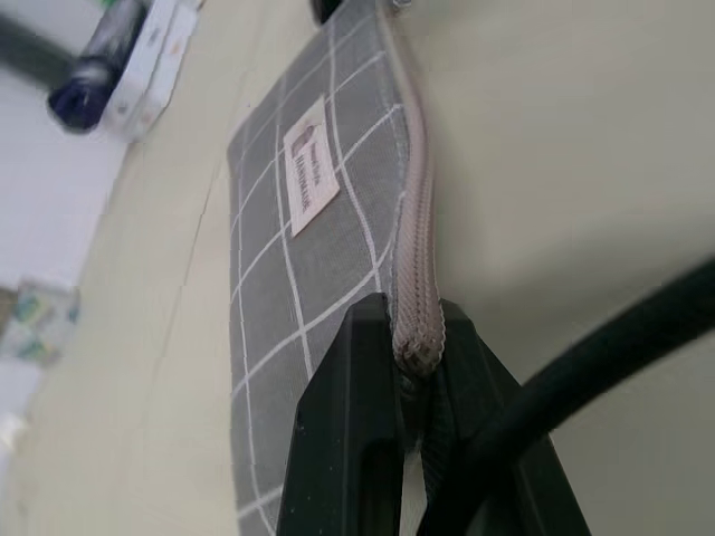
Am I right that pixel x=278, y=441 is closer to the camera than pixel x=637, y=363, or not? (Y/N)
N
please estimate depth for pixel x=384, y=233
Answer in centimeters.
11.0 centimeters
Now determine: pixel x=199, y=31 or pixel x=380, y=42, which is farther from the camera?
pixel x=199, y=31
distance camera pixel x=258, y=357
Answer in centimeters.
14.5 centimeters
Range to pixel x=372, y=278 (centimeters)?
10.8 centimeters
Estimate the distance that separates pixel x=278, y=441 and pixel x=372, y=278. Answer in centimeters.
5.4 centimeters
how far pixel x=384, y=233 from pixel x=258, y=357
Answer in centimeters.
6.4 centimeters
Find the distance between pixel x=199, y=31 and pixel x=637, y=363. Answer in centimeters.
59.0 centimeters
